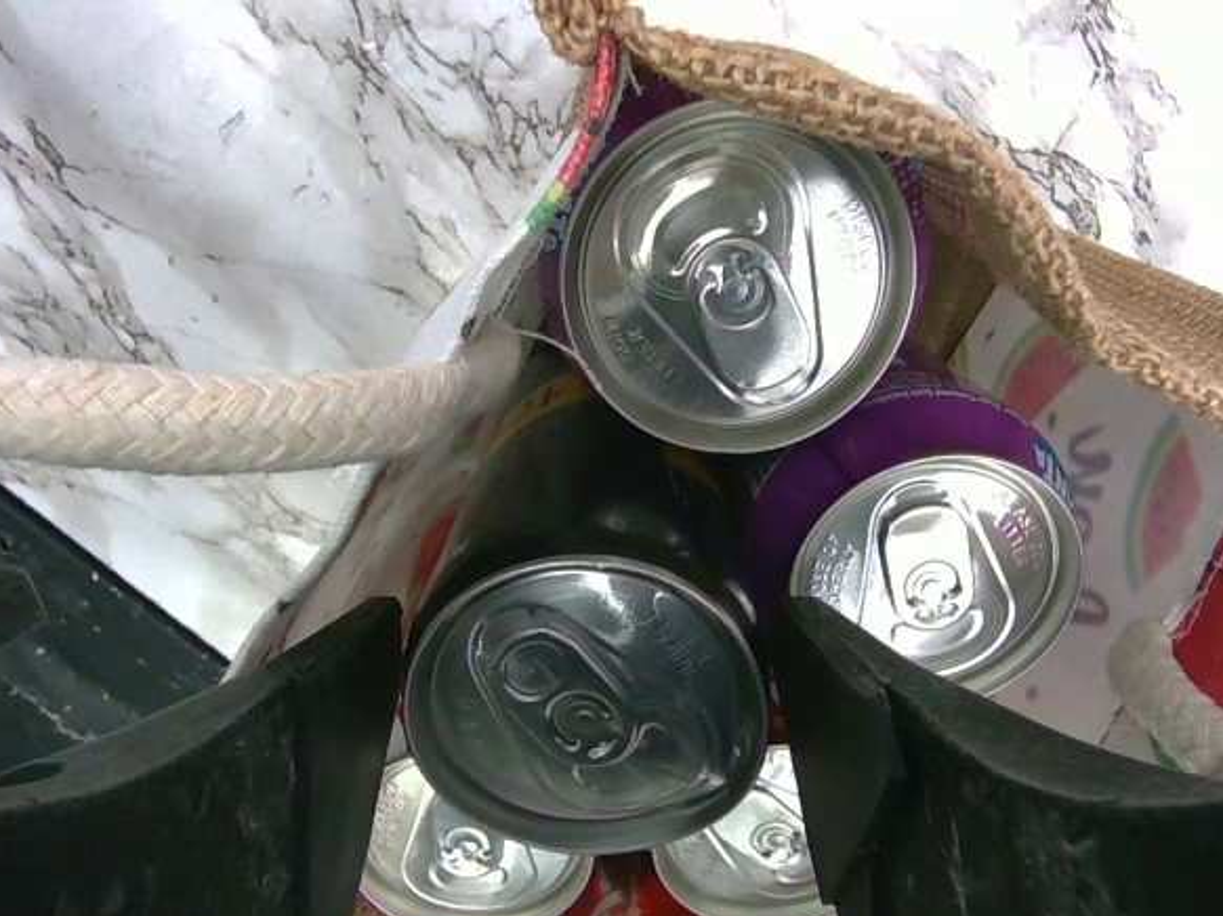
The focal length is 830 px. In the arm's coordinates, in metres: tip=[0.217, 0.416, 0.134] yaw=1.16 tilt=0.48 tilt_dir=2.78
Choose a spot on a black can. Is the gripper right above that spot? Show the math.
Black can: pixel (587, 704)
Where the gripper would land: (588, 609)
Offset right in the image ≈ 0.001 m
Offset up in the image ≈ 0.002 m
Image right, in the arm's axes = (cos(yaw), sin(yaw)) = (cos(1.16), sin(1.16)) = (0.399, 0.917)
Image up, in the arm's axes = (-sin(yaw), cos(yaw)) = (-0.917, 0.399)
Move = offset right · image right + offset up · image up = 0.001 · (0.399, 0.917) + 0.002 · (-0.917, 0.399) = (-0.001, 0.002) m
Goal = tip + move = (0.217, 0.416) + (-0.001, 0.002) = (0.216, 0.418) m
Length of the move = √((-0.001)² + 0.002²) = 0.002 m
Lined up (within 0.02 m)? 0.002 < 0.02, so yes
